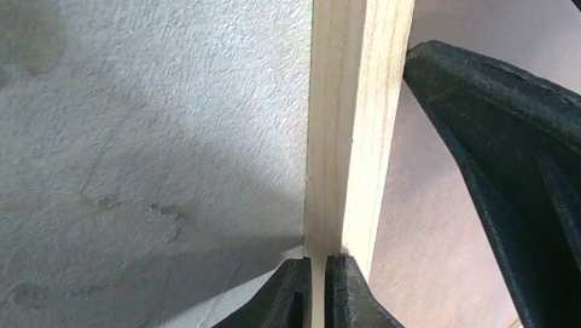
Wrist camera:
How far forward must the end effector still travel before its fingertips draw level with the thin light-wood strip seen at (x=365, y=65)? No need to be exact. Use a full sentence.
Along the gripper's pointing direction, the thin light-wood strip seen at (x=365, y=65) lies ahead of the fingertips by 1 centimeter.
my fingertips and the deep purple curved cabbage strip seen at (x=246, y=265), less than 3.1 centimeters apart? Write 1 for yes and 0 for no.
I can't tell, because I don't see any deep purple curved cabbage strip.
